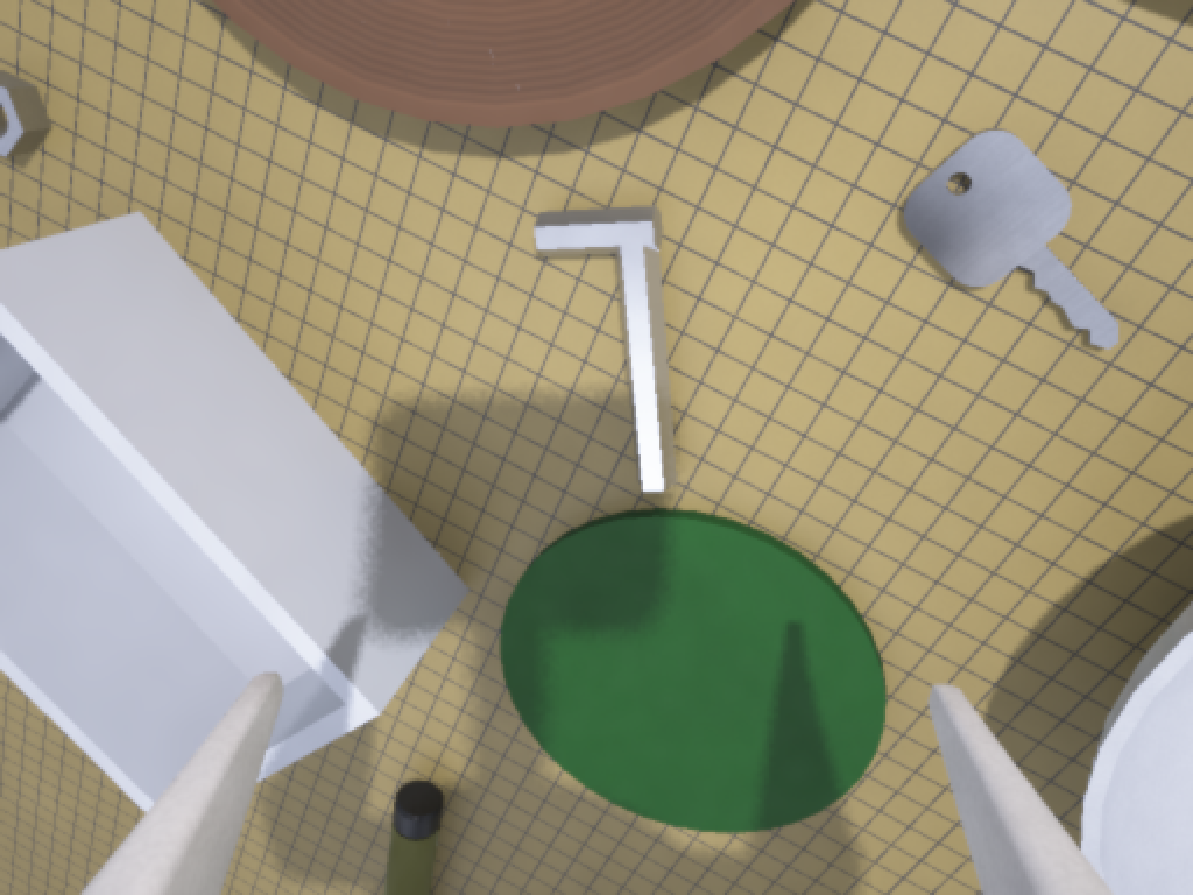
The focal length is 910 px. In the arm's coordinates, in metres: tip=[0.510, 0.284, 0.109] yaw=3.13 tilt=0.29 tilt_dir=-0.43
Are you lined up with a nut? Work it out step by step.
Nut: pixel (22, 115)
Going straight down, the gripper lands at: (717, 421)
Offset right in the picture ≈ -0.162 m
Offset up in the picture ≈ 0.057 m
Picture right, in the arm's axes = (cos(yaw), sin(yaw)) = (cos(3.13), sin(3.13)) = (-1.000, 0.012)
Picture up, in the arm's axes = (-sin(yaw), cos(yaw)) = (-0.012, -1.000)
Move = offset right * picture right + offset up * picture up = -0.162 * (-1.000, 0.012) + 0.057 * (-0.012, -1.000) = (0.161, -0.059) m
Goal = tip + move = (0.510, 0.284) + (0.161, -0.059) = (0.671, 0.225) m
Length of the move = sqrt(0.161^2 + (-0.059)^2) = 0.171 m
Lined up (within 0.02 m)? 0.171 >= 0.02, so no
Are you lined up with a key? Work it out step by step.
Key: pixel (1003, 224)
Going straight down, the gripper lands at: (717, 421)
Offset right in the picture ≈ 0.048 m
Offset up in the picture ≈ 0.047 m
Picture right, in the arm's axes = (cos(yaw), sin(yaw)) = (cos(3.13), sin(3.13)) = (-1.000, 0.012)
Picture up, in the arm's axes = (-sin(yaw), cos(yaw)) = (-0.012, -1.000)
Move = offset right * picture right + offset up * picture up = 0.048 * (-1.000, 0.012) + 0.047 * (-0.012, -1.000) = (-0.049, -0.046) m
Goal = tip + move = (0.510, 0.284) + (-0.049, -0.046) = (0.461, 0.238) m
Length of the move = sqrt((-0.049)^2 + (-0.046)^2) = 0.067 m
Lined up (within 0.02 m)? 0.067 >= 0.02, so no
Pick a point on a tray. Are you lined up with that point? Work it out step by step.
Tray: pixel (229, 476)
Going straight down, the gripper lands at: (717, 421)
Offset right in the picture ≈ -0.101 m
Offset up in the picture ≈ -0.012 m
Picture right, in the arm's axes = (cos(yaw), sin(yaw)) = (cos(3.13), sin(3.13)) = (-1.000, 0.012)
Picture up, in the arm's axes = (-sin(yaw), cos(yaw)) = (-0.012, -1.000)
Move = offset right * picture right + offset up * picture up = -0.101 * (-1.000, 0.012) + (-0.012) * (-0.012, -1.000) = (0.101, 0.011) m
Goal = tip + move = (0.510, 0.284) + (0.101, 0.011) = (0.611, 0.295) m
Length of the move = sqrt(0.101^2 + 0.011^2) = 0.102 m
Lined up (within 0.02 m)? 0.102 >= 0.02, so no
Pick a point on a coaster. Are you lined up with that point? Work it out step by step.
Coaster: pixel (693, 670)
Going straight down, the gripper lands at: (717, 421)
Offset right in the picture ≈ -0.001 m
Offset up in the picture ≈ -0.066 m
Picture right, in the arm's axes = (cos(yaw), sin(yaw)) = (cos(3.13), sin(3.13)) = (-1.000, 0.012)
Picture up, in the arm's axes = (-sin(yaw), cos(yaw)) = (-0.012, -1.000)
Move = offset right * picture right + offset up * picture up = -0.001 * (-1.000, 0.012) + (-0.066) * (-0.012, -1.000) = (0.002, 0.066) m
Goal = tip + move = (0.510, 0.284) + (0.002, 0.066) = (0.512, 0.350) m
Length of the move = sqrt(0.002^2 + 0.066^2) = 0.066 m
Lined up (within 0.02 m)? 0.066 >= 0.02, so no
